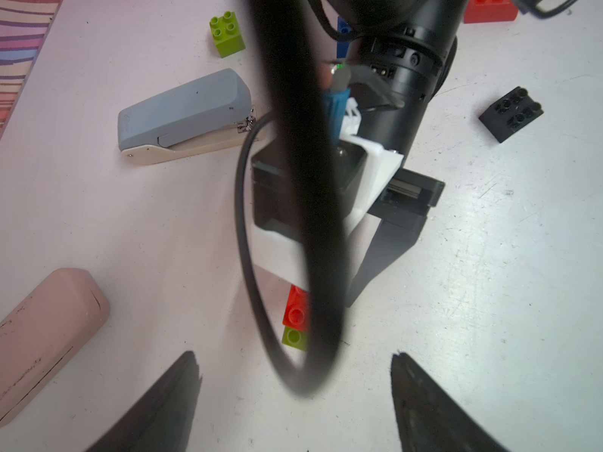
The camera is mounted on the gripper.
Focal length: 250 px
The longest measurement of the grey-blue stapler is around 0.138 m.
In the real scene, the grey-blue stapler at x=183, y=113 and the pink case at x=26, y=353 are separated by 0.261 m, point to point.
